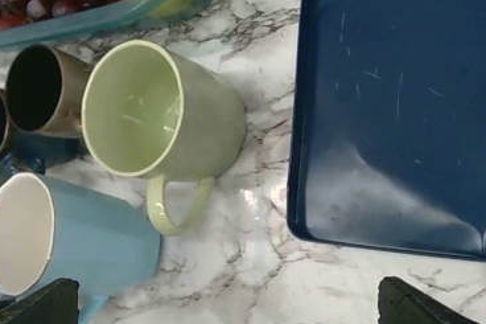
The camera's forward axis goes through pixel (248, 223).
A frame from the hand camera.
Input: Using camera axes x right, y down, z forward, what displacement in cm would take the gripper's fingertips to the green mug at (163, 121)?
Output: -6.0, -9.9, 25.3
